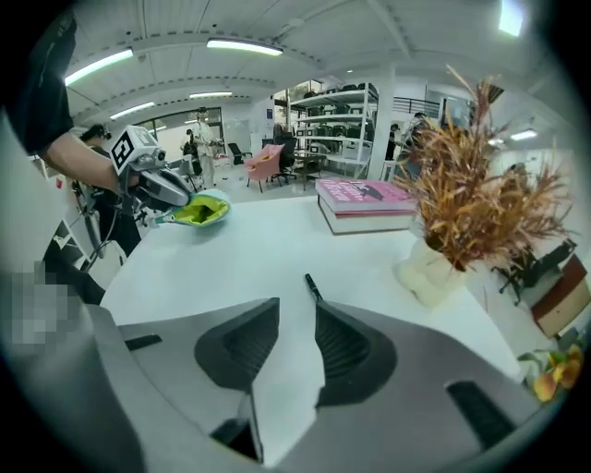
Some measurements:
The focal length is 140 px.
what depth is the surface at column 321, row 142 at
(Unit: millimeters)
About 2858 mm
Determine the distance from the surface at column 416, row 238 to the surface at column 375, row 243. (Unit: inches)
About 4.9 in
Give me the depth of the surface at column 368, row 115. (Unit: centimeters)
About 179.4 cm
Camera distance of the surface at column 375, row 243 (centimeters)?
About 27.2 cm
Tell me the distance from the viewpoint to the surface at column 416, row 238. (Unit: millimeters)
About 281 mm
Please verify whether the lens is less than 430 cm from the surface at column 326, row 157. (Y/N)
Y
